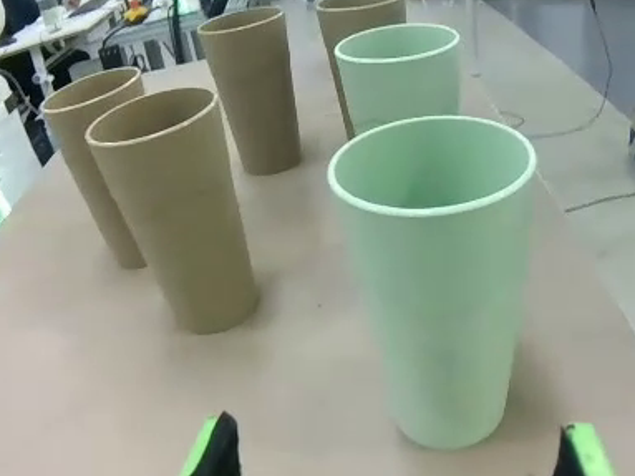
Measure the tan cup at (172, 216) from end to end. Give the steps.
True size ≈ 17.1 cm
Opposite edges: (148, 96), (196, 332)
Size in the image = sqrt((196 - 148)^2 + (332 - 96)^2) = 241 px
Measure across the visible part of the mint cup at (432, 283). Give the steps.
True size ≈ 7.4 cm
Opposite edges: (364, 302), (528, 258)
Size in the image = sqrt((528 - 364)^2 + (302 - 258)^2) = 170 px
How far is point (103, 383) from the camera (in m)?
0.386
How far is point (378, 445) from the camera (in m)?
0.320
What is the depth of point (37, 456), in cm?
33.6
